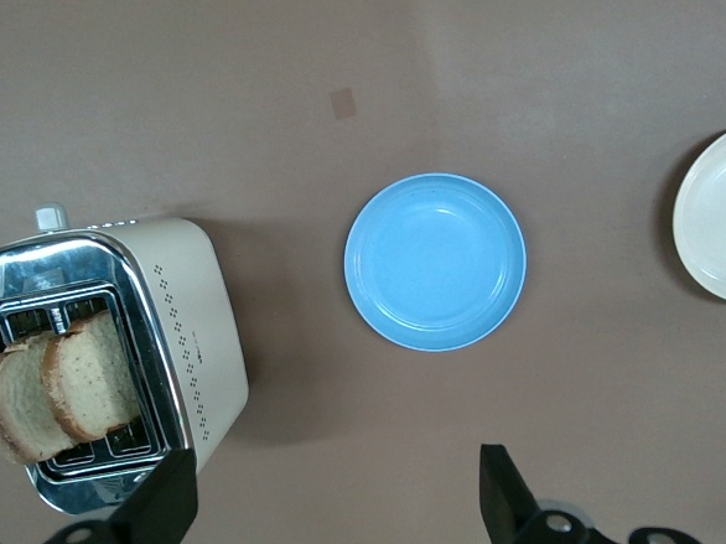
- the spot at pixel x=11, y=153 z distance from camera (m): 0.556
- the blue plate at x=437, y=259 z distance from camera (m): 0.541
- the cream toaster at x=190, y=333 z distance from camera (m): 0.443
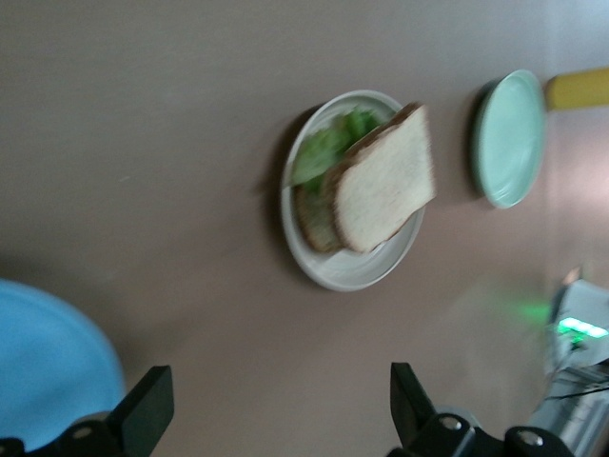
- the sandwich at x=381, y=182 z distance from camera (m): 0.342
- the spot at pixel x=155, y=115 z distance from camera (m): 0.265
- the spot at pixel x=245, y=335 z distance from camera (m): 0.340
